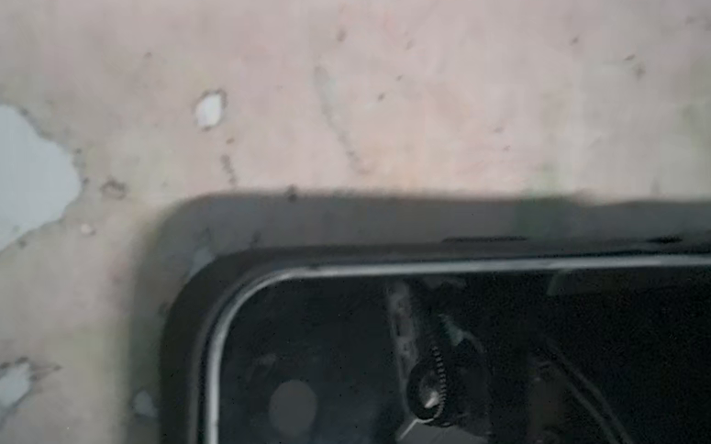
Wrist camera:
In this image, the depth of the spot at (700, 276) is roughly 13 centimetres.
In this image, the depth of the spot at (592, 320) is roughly 12 centimetres.
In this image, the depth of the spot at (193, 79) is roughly 9 centimetres.
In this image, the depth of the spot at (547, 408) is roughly 11 centimetres.
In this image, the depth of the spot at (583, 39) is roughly 13 centimetres.
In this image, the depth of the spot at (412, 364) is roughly 10 centimetres.
